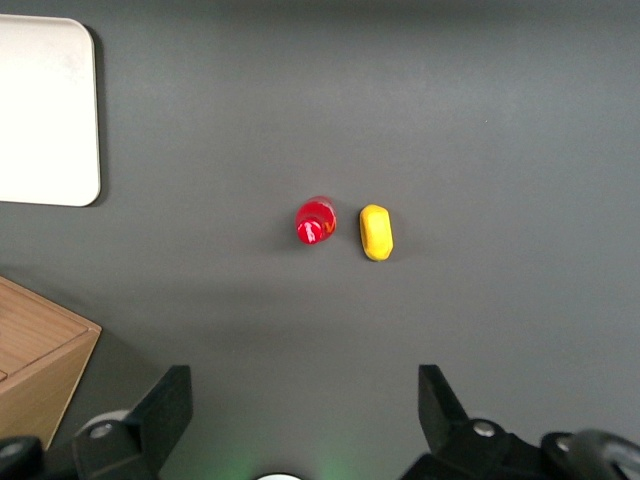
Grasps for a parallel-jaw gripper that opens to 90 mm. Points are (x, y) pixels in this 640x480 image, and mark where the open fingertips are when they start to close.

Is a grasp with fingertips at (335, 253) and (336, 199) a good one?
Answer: No

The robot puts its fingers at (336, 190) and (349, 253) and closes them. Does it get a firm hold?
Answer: No

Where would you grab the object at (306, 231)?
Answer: [[293, 211], [334, 231]]

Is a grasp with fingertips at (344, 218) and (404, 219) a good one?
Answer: No

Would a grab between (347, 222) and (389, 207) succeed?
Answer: No

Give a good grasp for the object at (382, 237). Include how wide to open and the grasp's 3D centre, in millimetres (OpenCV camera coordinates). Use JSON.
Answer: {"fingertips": [[354, 234], [395, 228]], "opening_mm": 62, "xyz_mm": [74, -13, 574]}

